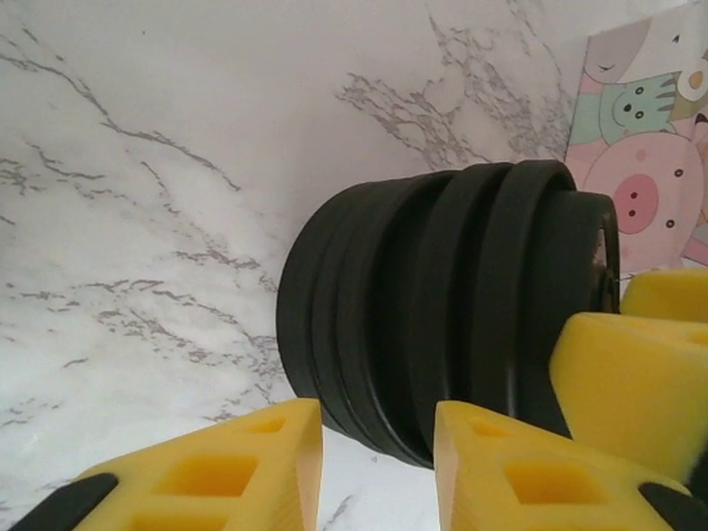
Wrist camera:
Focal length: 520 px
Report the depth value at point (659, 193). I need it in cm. About 22.6cm from the camera.
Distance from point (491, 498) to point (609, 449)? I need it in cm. Somewhere around 3.5cm.
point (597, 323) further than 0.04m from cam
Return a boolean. true
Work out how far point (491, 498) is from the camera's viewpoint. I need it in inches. Estimated at 2.4in.
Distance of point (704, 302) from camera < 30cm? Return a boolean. true
